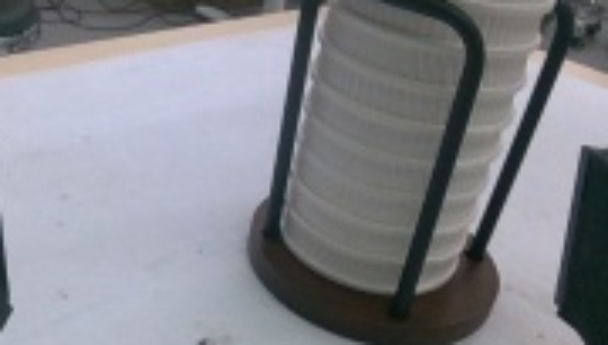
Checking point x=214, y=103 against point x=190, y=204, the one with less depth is point x=190, y=204.
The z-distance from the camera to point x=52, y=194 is 32.7 centimetres.
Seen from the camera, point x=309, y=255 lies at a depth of 29.6 centimetres.
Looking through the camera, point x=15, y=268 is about 27.5 centimetres away.
